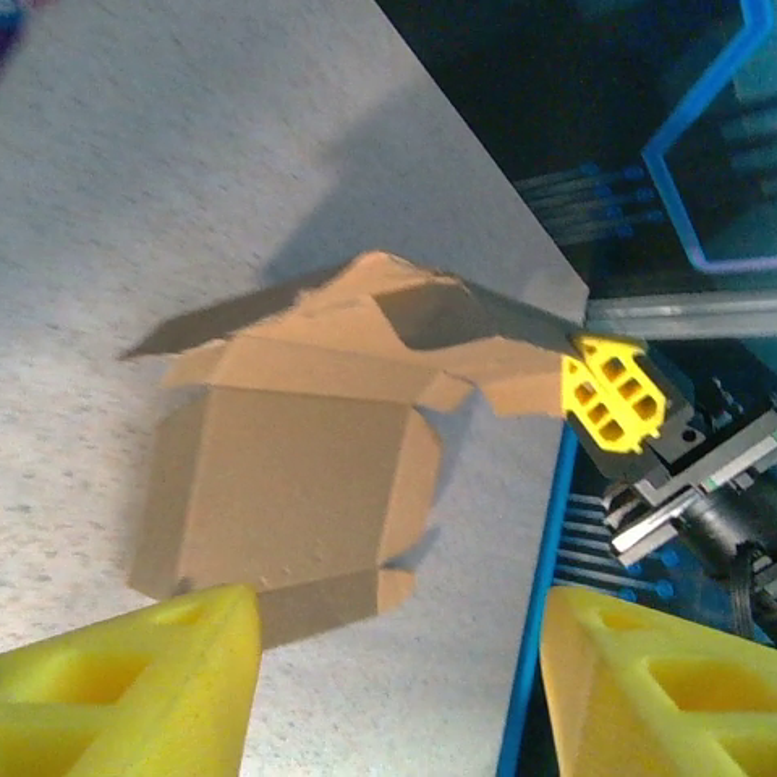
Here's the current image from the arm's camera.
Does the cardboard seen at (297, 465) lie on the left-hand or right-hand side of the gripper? left
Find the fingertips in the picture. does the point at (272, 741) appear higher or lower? lower
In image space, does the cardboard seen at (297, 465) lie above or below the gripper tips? above
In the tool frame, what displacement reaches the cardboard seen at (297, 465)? 0.074m to the left, 0.178m down and 0.302m forward
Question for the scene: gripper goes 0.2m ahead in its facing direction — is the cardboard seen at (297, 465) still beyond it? yep
